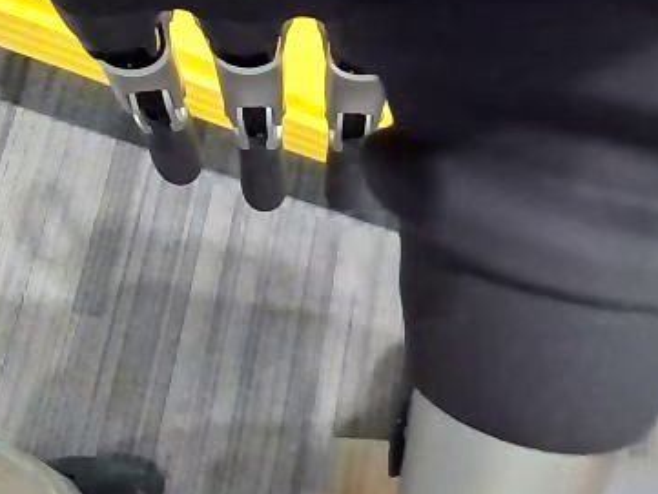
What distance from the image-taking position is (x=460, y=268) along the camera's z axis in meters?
0.061

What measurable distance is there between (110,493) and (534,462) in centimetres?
51.1

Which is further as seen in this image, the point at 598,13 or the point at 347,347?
the point at 347,347

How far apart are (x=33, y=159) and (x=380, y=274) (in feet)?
1.265

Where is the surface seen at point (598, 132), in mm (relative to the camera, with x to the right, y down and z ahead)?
(25, -11, 50)

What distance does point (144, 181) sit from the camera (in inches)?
23.97

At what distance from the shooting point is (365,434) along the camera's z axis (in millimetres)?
608

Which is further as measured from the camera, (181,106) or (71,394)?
(71,394)

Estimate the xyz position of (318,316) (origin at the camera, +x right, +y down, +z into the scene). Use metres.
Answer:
(-0.014, 0.081, 0.627)

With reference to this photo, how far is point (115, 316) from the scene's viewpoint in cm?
56.7

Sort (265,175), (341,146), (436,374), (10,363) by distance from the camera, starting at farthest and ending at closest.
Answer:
(10,363), (265,175), (341,146), (436,374)

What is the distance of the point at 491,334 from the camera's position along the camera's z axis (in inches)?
2.42

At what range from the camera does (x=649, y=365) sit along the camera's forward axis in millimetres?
59

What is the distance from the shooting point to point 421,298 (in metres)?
0.069

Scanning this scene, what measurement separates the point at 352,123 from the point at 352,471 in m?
0.531

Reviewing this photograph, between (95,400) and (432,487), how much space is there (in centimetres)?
53.7

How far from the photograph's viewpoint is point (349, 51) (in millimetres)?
66

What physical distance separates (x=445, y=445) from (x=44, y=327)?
1.834 feet

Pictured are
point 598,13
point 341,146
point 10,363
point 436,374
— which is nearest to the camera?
point 598,13

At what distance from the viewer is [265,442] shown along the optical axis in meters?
0.576

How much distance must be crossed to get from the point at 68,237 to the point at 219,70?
0.476 m

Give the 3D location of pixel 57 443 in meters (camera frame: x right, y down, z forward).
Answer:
(-0.255, 0.187, 0.525)
